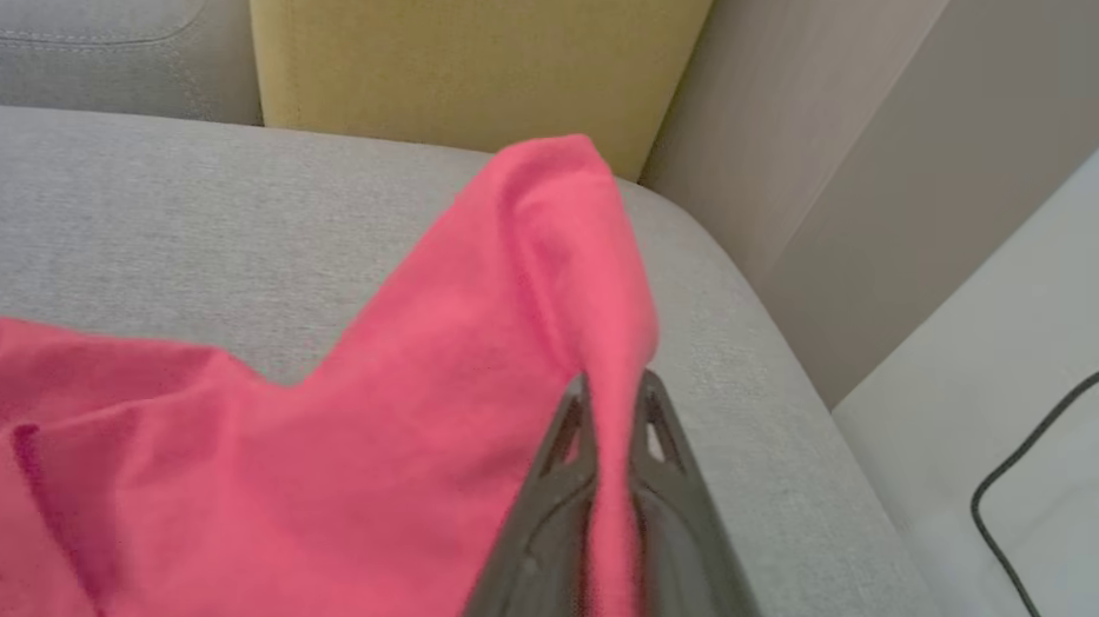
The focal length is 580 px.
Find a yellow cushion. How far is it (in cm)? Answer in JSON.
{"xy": [482, 2], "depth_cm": 36.3}
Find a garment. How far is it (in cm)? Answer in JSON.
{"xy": [116, 491], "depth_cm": 13.4}
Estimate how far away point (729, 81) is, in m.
0.44
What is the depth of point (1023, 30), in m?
0.32
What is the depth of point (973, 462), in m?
0.53
